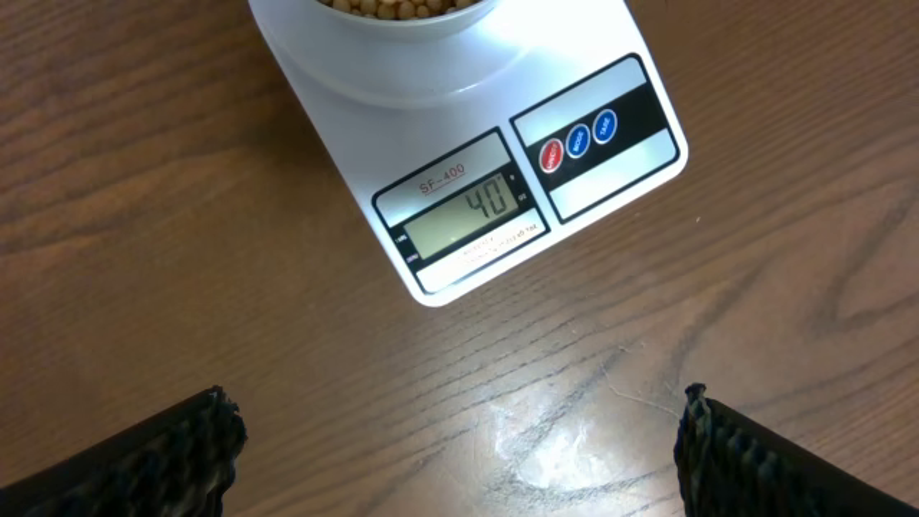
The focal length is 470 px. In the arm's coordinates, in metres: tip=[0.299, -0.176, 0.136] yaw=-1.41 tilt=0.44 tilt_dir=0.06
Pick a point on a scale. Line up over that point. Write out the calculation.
Scale: at (498, 129)
Where the gripper would land: (447, 319)
Offset right in the image ≈ 0.022 m
Offset up in the image ≈ 0.092 m
Image right, in the arm's axes = (cos(yaw), sin(yaw)) = (cos(-1.41), sin(-1.41)) = (0.160, -0.987)
Image up, in the arm's axes = (-sin(yaw), cos(yaw)) = (0.987, 0.160)
Move = offset right * image right + offset up * image up = 0.022 * (0.160, -0.987) + 0.092 * (0.987, 0.160) = (0.094, -0.007) m
New position = tip + move = (0.299, -0.176) + (0.094, -0.007) = (0.393, -0.183) m
Length of the move = sqrt(0.094^2 + (-0.007)^2) = 0.094 m
Lined up already (within 0.02 m)? 0.094 >= 0.02, so no
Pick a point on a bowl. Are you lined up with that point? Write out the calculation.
Bowl: at (435, 28)
Where the gripper would land: (447, 319)
Offset right in the image ≈ -0.007 m
Offset up in the image ≈ 0.119 m
Image right, in the arm's axes = (cos(yaw), sin(yaw)) = (cos(-1.41), sin(-1.41)) = (0.160, -0.987)
Image up, in the arm's axes = (-sin(yaw), cos(yaw)) = (0.987, 0.160)
Move = offset right * image right + offset up * image up = -0.007 * (0.160, -0.987) + 0.119 * (0.987, 0.160) = (0.116, 0.026) m
New position = tip + move = (0.299, -0.176) + (0.116, 0.026) = (0.415, -0.150) m
Length of the move = sqrt(0.116^2 + 0.026^2) = 0.119 m
Lined up (within 0.02 m)? 0.119 >= 0.02, so no
